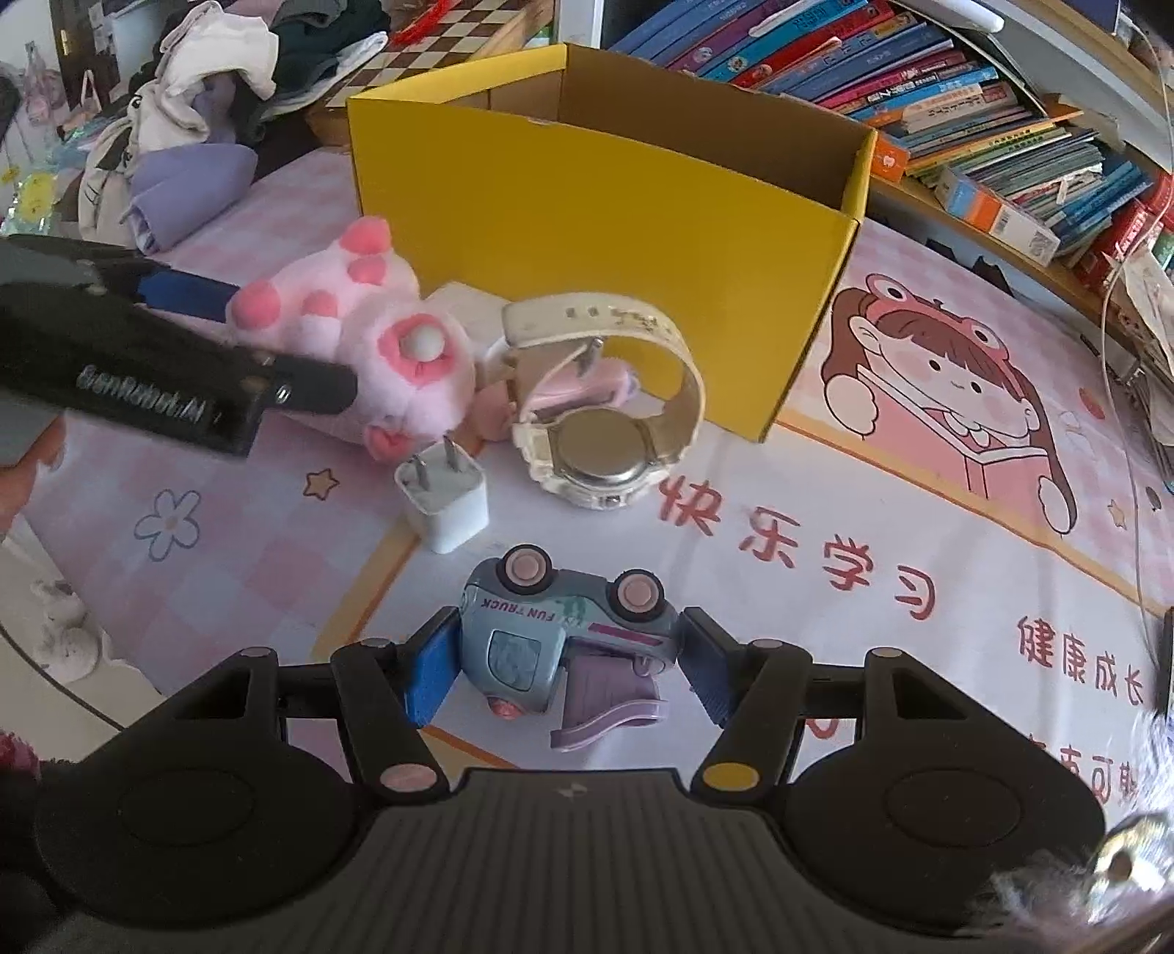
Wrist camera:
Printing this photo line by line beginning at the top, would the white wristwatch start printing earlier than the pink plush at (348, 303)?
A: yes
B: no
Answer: B
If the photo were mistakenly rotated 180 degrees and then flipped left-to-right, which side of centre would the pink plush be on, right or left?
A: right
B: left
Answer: B
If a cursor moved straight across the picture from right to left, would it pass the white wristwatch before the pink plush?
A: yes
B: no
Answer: A
